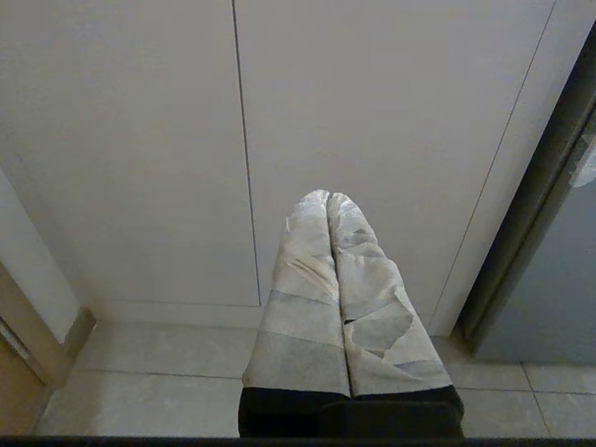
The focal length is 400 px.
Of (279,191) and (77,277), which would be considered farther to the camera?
(77,277)

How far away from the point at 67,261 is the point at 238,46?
78.5 cm

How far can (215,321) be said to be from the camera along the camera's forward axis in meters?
1.254

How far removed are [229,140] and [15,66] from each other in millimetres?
413

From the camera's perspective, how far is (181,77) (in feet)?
2.412

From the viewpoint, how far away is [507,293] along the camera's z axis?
968 millimetres

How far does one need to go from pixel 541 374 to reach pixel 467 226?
51.6cm

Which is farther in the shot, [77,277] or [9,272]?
[77,277]

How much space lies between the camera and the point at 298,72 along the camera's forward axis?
721 millimetres

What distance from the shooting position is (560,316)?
1.004m

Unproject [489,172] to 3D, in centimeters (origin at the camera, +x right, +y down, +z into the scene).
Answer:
(40.2, -10.7, 85.1)

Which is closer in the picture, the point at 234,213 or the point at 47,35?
the point at 47,35

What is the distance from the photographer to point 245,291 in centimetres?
115.0

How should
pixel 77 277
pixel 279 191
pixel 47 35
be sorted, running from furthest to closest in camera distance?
pixel 77 277, pixel 279 191, pixel 47 35

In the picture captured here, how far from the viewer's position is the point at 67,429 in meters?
1.022

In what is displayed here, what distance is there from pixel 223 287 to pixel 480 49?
839 millimetres

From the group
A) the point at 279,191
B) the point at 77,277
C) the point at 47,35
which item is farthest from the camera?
the point at 77,277

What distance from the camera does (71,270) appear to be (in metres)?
1.126

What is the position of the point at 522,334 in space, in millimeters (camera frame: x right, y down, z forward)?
(593, 294, 1065)

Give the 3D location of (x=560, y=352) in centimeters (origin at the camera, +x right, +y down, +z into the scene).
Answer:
(72.4, 35.7, 110.8)

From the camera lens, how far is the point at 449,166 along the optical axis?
0.841 m

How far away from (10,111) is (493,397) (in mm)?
1321

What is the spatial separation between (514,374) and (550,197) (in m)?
0.564
